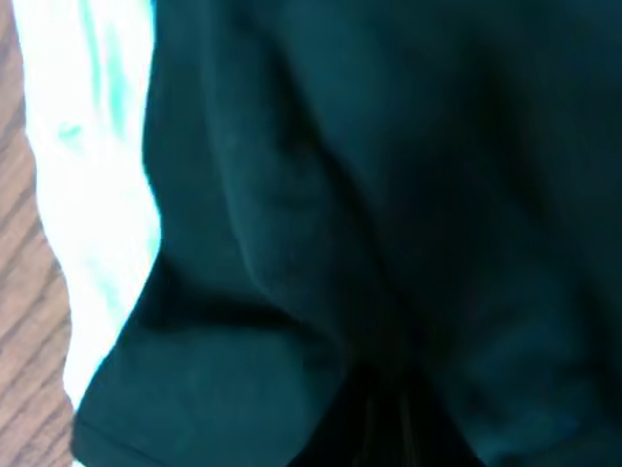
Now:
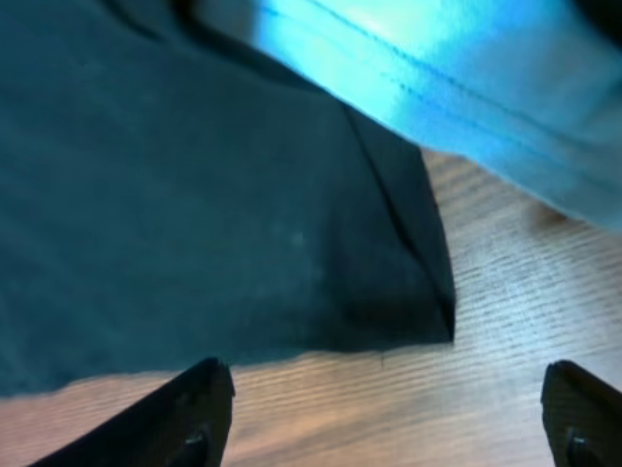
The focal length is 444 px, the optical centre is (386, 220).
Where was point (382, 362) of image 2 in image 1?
out of view
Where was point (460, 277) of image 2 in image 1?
out of view
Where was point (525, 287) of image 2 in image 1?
out of view
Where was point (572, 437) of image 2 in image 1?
on the gripper
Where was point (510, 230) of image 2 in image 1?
out of view
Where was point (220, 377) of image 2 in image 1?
on the gripper
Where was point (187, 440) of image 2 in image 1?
on the gripper
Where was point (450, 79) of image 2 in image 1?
out of view
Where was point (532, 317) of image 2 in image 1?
out of view
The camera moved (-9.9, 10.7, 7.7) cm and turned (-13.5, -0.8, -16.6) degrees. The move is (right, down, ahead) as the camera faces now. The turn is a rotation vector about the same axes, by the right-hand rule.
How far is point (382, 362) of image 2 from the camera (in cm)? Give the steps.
Same point in image 1: out of view, so can't triangulate
Depth ≈ 15.5 cm
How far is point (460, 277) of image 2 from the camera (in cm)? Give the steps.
Same point in image 1: out of view, so can't triangulate
Depth ≈ 13.2 cm
